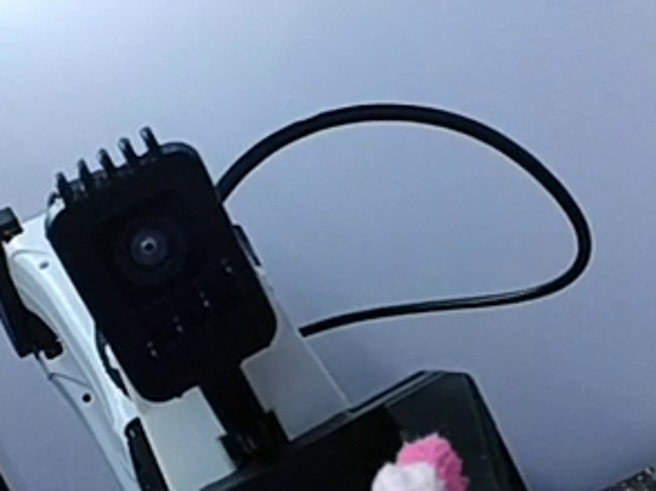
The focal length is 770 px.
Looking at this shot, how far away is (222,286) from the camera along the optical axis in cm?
16.6

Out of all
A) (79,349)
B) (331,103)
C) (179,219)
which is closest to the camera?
(179,219)

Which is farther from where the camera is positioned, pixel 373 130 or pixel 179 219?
pixel 373 130

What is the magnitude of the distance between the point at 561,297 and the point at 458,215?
12.8cm

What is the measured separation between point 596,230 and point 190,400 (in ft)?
1.933

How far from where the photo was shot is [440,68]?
0.687 m

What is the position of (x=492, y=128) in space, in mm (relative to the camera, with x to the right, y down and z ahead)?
(150, -110, 691)

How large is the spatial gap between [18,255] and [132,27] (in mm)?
322

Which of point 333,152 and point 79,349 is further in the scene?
point 333,152

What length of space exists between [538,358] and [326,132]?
294 mm

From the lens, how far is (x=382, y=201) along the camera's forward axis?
0.698 m

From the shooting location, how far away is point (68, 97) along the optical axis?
68.5 cm

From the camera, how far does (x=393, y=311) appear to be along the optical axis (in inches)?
27.69

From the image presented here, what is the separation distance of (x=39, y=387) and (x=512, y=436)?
47.1 cm

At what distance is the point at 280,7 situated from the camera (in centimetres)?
67.9

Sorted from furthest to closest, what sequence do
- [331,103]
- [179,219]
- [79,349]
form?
[331,103] > [79,349] > [179,219]

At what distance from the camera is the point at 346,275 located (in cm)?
70.3

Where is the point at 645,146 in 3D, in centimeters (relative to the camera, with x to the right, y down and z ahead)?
(30.6, -10.2, 69.6)

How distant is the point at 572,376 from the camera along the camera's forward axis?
71.1cm

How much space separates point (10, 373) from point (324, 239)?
0.339m

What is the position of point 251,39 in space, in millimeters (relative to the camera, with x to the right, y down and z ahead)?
(-72, -188, 681)

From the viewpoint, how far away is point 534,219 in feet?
2.298

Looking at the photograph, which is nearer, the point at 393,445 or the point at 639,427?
the point at 393,445
